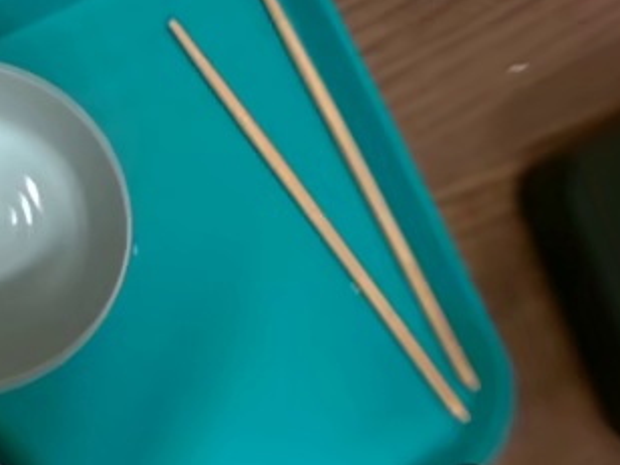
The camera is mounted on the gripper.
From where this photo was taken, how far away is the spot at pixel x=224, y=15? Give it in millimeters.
305mm
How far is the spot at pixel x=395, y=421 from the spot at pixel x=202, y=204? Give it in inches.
5.8in
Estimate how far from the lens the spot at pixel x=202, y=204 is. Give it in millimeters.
301mm
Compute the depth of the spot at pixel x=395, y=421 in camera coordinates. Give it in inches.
13.4in
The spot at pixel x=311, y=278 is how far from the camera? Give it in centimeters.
32.1cm
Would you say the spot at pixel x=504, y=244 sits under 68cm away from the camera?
Yes
